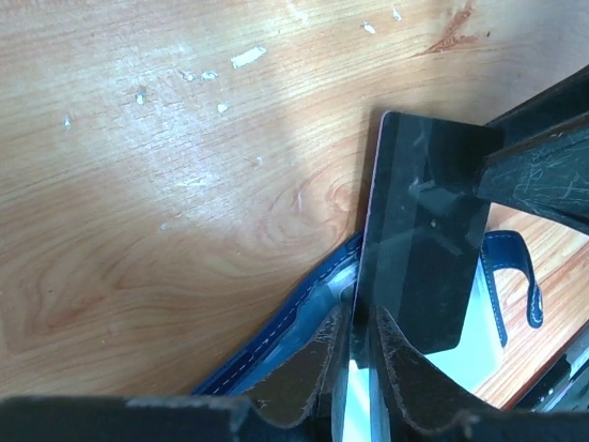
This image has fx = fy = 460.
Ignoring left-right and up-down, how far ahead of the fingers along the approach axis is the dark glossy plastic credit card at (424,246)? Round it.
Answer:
about 2 centimeters
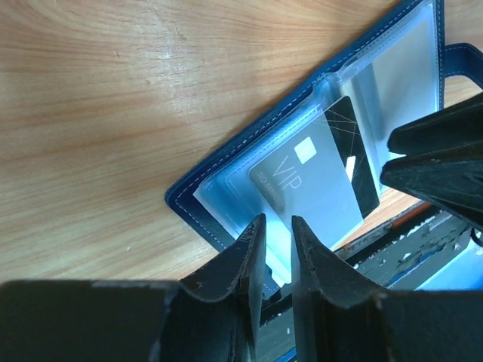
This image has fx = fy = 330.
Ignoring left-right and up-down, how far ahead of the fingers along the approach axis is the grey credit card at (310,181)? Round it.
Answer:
about 2 centimeters
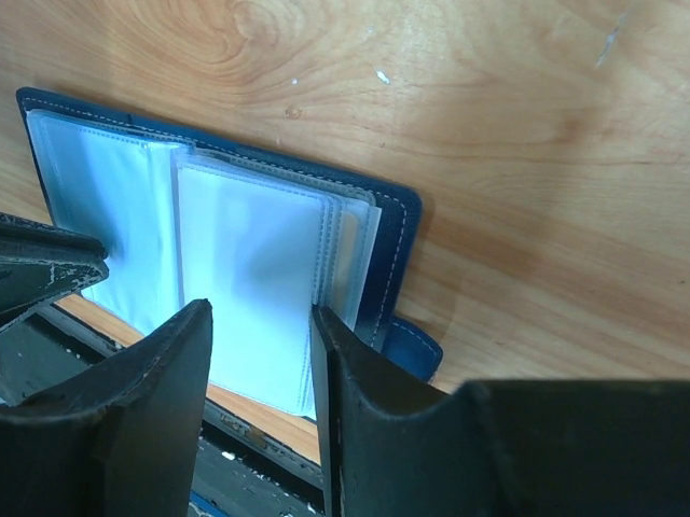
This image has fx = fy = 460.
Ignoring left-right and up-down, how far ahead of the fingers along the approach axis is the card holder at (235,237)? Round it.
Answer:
about 2 centimeters
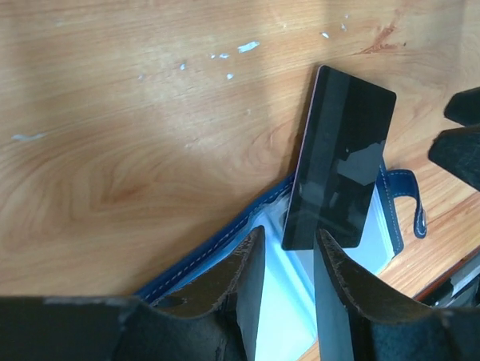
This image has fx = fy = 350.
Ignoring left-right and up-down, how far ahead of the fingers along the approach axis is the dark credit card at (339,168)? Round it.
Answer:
about 4 centimeters
